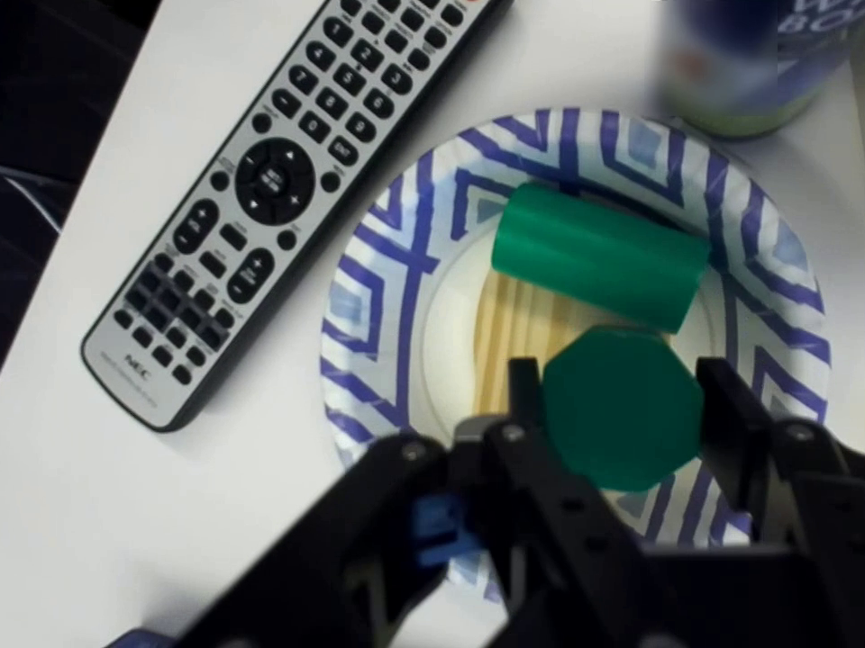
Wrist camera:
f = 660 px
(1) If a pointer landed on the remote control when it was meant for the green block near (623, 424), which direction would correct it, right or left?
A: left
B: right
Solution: B
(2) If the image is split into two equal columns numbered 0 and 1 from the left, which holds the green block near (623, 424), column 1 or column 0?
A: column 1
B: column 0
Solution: A
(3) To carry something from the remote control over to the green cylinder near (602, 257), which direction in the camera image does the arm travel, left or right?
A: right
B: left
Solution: A
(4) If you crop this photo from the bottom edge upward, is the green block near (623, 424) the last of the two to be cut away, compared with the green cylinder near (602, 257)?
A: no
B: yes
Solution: A
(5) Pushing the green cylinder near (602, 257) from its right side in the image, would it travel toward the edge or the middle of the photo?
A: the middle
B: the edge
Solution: A
